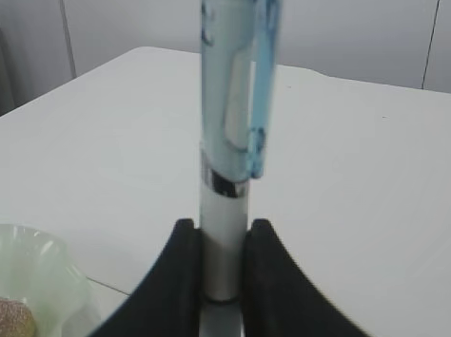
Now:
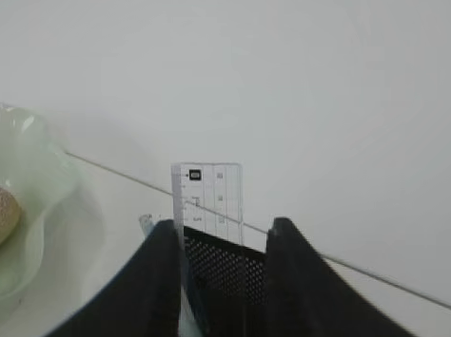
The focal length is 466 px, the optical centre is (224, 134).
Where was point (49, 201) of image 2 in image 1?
[62, 316]
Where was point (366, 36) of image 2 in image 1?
[337, 171]
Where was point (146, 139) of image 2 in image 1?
[147, 260]
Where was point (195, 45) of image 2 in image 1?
[191, 177]
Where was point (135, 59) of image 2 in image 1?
[139, 190]
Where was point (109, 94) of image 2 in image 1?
[116, 220]
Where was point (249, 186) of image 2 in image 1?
hidden
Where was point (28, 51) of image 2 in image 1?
[45, 183]
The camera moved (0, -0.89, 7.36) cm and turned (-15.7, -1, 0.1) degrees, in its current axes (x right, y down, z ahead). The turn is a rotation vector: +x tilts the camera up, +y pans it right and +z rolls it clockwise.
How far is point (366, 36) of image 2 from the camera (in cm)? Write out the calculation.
In image 1: (337, 171)
Lens distortion: small
Without the rotation = (337, 171) rotated by (15.7, 1, -0.1) degrees = (348, 42)
Shift in x = 348 - 366 = -18 px
Pixels from centre = 348 - 224 = 124 px
Depth = (focal length · move right - pixels from centre · move ahead) / shift = (466 · 0 - 124 · 7.36) / (-18) = (0 - 912.64) / (-18) = -912.64 / (-18) = 50.7 cm
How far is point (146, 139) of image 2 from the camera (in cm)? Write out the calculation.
In image 1: (147, 260)
Lens distortion: small
Without the rotation = (147, 260) rotated by (15.7, 1, -0.1) degrees = (158, 129)
Shift in x = 158 - 146 = 12 px
Pixels from centre = 158 - 224 = -66 px
Depth = (focal length · move right - pixels from centre · move ahead) / shift = (466 · 0 - (-66) · 7.36) / 12 = (0 - (-485.76)) / 12 = 485.76 / 12 = 40.5 cm
